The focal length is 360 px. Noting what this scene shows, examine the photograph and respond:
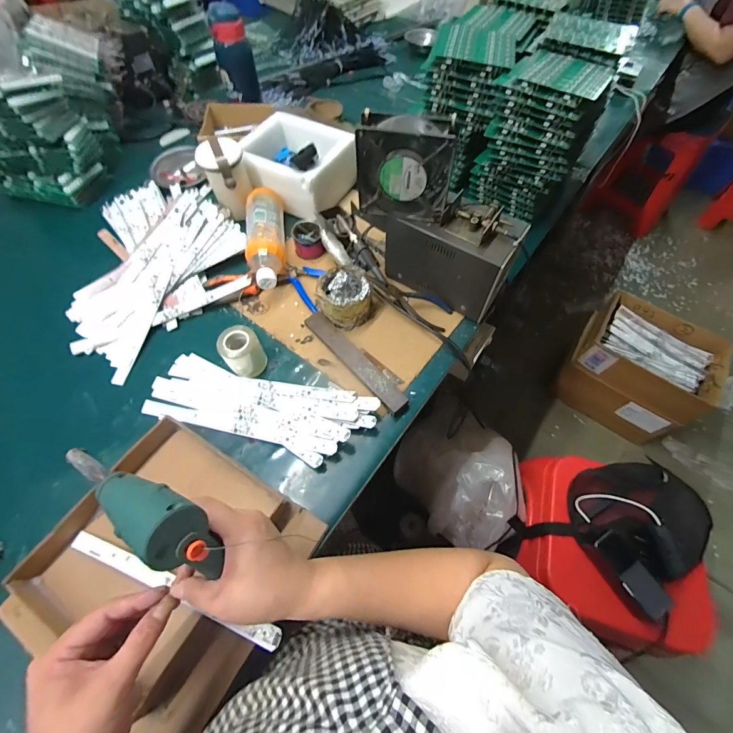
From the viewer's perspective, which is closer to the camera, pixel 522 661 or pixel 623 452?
pixel 522 661

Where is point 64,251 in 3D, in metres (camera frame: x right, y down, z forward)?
(-0.595, -0.229, 0.719)

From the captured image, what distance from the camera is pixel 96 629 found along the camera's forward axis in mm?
286

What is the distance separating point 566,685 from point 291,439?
362mm

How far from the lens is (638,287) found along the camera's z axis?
1562 millimetres

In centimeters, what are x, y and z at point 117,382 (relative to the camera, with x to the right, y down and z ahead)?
(-36.9, 2.3, 54.5)

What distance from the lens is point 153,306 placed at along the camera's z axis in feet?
1.923

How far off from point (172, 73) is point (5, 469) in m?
0.999

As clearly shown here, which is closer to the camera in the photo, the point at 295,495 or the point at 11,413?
the point at 295,495

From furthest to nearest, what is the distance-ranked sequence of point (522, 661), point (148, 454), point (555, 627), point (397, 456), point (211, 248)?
point (397, 456) → point (211, 248) → point (148, 454) → point (555, 627) → point (522, 661)

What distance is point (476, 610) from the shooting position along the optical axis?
29.3cm

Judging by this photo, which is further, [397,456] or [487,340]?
[397,456]

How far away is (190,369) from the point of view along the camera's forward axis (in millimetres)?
547

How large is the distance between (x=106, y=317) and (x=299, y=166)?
0.401 meters

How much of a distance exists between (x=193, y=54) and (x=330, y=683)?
1229 millimetres

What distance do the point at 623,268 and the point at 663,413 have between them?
35.30 inches

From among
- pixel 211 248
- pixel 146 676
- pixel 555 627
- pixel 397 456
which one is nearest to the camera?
pixel 555 627

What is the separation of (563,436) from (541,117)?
3.229 feet

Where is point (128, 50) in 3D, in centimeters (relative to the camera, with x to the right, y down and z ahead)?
(-54.8, -72.9, 81.4)

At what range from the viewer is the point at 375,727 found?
0.219m

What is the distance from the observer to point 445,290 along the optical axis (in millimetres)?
569

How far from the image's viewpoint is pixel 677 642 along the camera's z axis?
597mm

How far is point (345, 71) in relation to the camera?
1.013 metres
